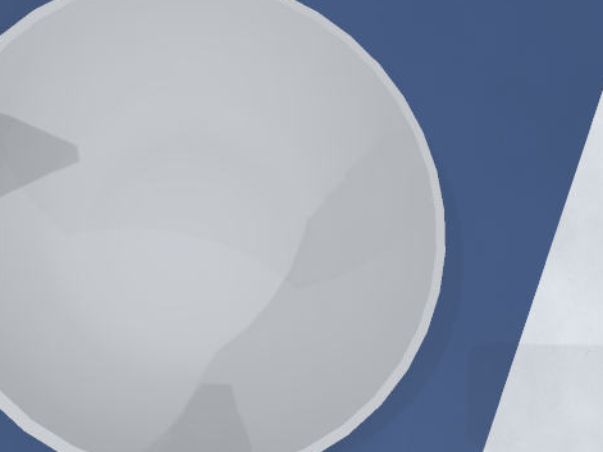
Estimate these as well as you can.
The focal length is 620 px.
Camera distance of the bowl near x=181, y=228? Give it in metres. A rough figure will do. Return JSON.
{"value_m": 0.20}
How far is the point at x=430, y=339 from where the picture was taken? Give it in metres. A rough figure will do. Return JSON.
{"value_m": 0.22}
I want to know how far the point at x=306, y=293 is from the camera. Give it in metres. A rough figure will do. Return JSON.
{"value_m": 0.20}
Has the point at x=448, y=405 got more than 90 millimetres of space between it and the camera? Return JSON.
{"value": true}
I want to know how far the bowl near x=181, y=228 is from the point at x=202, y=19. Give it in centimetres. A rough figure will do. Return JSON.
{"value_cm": 7}
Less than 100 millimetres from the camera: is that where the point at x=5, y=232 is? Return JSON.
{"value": false}
